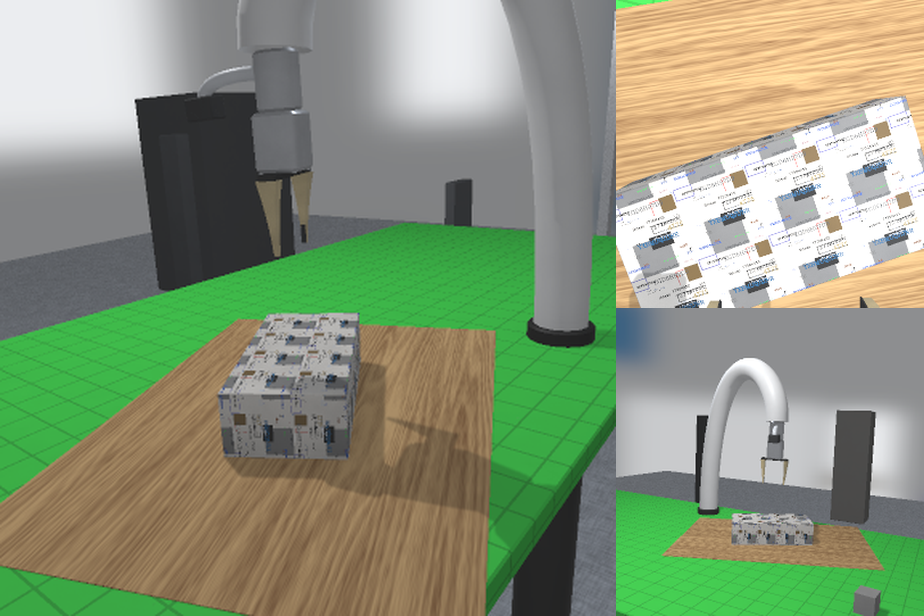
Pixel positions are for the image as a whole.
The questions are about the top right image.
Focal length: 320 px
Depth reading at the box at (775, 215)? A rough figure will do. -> 25 cm
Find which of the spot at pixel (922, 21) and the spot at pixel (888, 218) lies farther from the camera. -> the spot at pixel (922, 21)
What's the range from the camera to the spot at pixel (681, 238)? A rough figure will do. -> 25 cm
